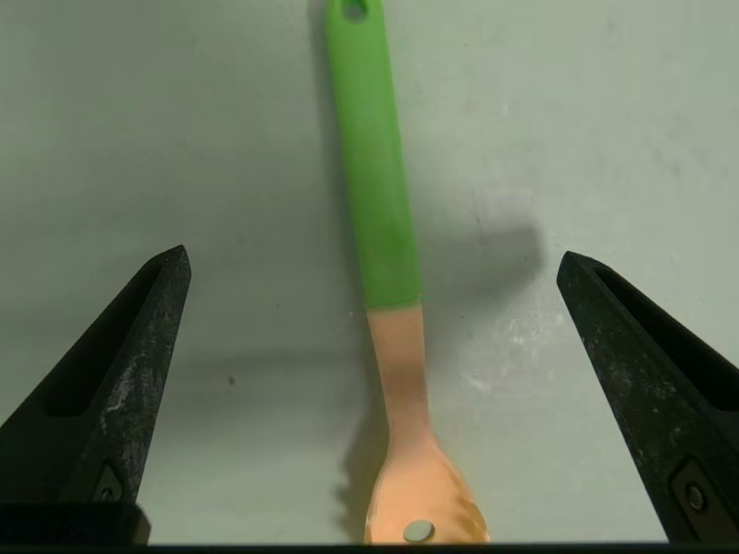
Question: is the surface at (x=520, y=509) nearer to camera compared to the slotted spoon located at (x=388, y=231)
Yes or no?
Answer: no

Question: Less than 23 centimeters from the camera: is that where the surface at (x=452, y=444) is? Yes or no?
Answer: yes

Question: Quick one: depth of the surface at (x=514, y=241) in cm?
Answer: ~14.1 centimeters

